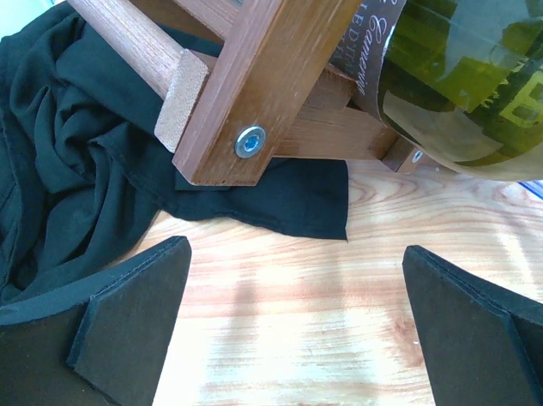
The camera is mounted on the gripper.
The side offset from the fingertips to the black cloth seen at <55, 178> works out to 15.5cm to the left.
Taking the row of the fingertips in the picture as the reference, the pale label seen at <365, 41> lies above it.
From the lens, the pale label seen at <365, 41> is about 9.9cm away.
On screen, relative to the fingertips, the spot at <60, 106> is higher.
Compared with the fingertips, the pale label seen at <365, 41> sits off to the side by 1.8cm to the right.
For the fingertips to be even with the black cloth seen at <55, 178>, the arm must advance 7.7cm.
